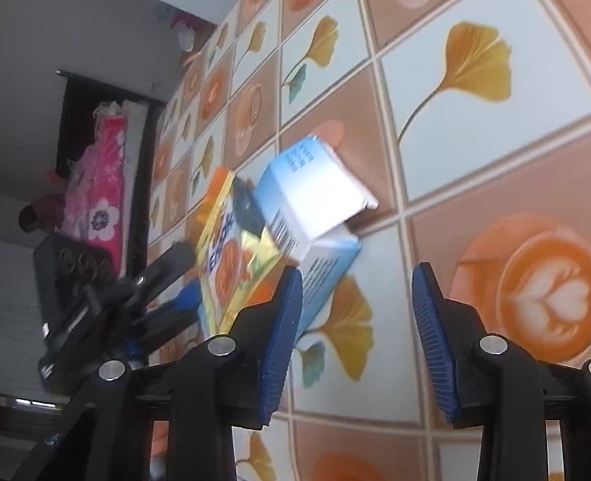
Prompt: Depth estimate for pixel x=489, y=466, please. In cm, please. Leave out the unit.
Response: 4.9

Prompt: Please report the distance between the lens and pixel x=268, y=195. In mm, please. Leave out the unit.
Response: 193

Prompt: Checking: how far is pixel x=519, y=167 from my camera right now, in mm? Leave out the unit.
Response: 105

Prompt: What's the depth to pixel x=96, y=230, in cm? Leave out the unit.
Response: 183.2

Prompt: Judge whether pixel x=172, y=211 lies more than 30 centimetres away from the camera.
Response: Yes.

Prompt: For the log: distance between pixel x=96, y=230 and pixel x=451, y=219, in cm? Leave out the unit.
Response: 206.6

